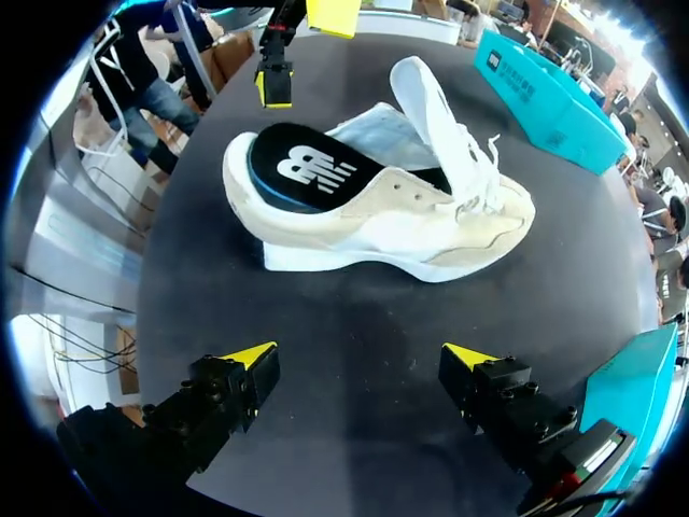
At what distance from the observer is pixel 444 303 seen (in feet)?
0.681

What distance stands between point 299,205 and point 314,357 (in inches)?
5.27

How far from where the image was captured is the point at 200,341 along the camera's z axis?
191mm

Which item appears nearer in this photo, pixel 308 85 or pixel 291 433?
pixel 291 433

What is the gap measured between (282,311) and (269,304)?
0.016m

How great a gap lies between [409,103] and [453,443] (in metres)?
0.286

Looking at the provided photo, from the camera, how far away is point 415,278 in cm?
21.4

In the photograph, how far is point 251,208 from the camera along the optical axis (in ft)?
0.428

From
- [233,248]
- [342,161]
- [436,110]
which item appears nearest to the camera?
[436,110]

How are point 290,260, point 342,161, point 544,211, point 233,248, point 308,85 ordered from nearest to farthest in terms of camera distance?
point 342,161 < point 290,260 < point 233,248 < point 544,211 < point 308,85

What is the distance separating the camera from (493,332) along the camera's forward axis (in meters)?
0.199

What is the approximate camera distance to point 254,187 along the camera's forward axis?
0.412 feet

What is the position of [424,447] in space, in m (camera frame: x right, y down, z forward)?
(0.065, 0.182, 0.165)

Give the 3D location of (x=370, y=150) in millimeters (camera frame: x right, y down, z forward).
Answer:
(9, -94, 169)

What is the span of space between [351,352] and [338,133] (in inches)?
7.29

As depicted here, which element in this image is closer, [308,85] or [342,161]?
[342,161]

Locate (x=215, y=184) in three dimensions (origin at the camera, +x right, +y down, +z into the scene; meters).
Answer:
(-0.196, -0.109, 0.249)

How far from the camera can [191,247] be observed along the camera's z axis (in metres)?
0.223

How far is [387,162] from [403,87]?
8.9cm

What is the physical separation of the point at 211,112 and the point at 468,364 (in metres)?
0.546

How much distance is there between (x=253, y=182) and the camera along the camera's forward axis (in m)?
0.124

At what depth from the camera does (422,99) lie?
79 mm

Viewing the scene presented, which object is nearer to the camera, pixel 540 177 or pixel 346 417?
pixel 346 417
